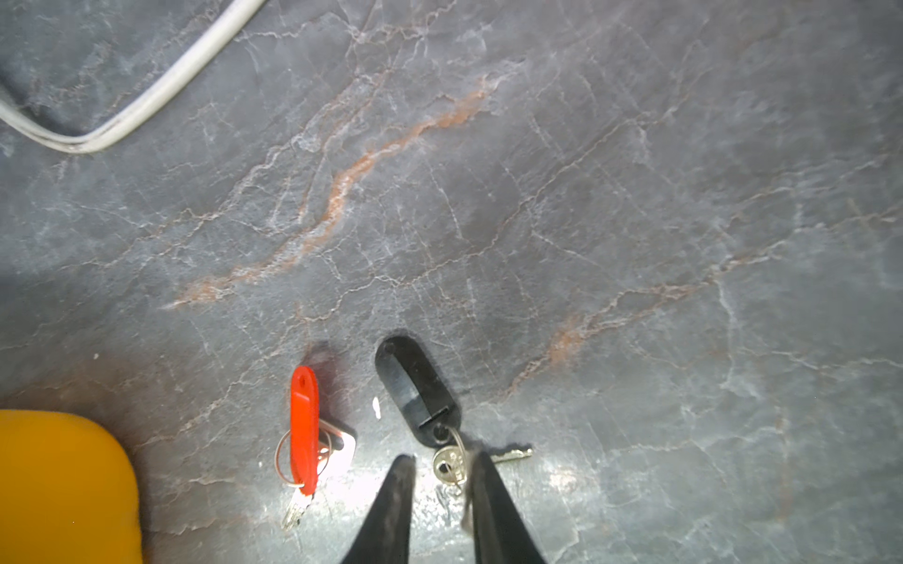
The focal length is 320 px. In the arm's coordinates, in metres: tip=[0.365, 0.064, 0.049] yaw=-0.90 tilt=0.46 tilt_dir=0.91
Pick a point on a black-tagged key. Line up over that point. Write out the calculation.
Black-tagged key: pixel (415, 390)
Spot straight below the gripper: (454, 409)
Error right in the image ≈ -0.017 m
Error up in the image ≈ 0.006 m
Image right, in the arm's axes = (cos(yaw), sin(yaw)) = (cos(-0.90), sin(-0.90)) = (0.622, -0.783)
Image up, in the arm's axes = (-sin(yaw), cos(yaw)) = (0.783, 0.622)
Move = error right × image right + error up × image up = -0.017 × (0.622, -0.783) + 0.006 × (0.783, 0.622) = (-0.006, 0.017) m
Goal = tip + move = (0.365, 0.064) + (-0.006, 0.017) = (0.359, 0.081) m
Length of the move = √((-0.006)² + 0.017²) = 0.018 m
Lined up before moving (within 0.02 m)? 0.018 < 0.02, so yes
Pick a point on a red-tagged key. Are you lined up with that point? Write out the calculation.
Red-tagged key: pixel (304, 424)
Spot straight below the gripper: (454, 409)
Error right in the image ≈ -0.062 m
Error up in the image ≈ -0.006 m
Image right, in the arm's axes = (cos(yaw), sin(yaw)) = (cos(-0.90), sin(-0.90)) = (0.622, -0.783)
Image up, in the arm's axes = (-sin(yaw), cos(yaw)) = (0.783, 0.622)
Move = error right × image right + error up × image up = -0.062 × (0.622, -0.783) + (-0.006) × (0.783, 0.622) = (-0.043, 0.045) m
Goal = tip + move = (0.365, 0.064) + (-0.043, 0.045) = (0.322, 0.109) m
Length of the move = √((-0.043)² + 0.045²) = 0.062 m
Lined up (within 0.02 m)? 0.062 ≥ 0.02, so no
